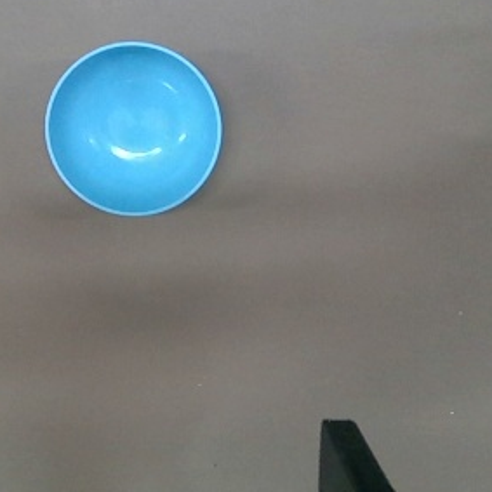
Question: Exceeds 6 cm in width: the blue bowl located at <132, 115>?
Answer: Yep

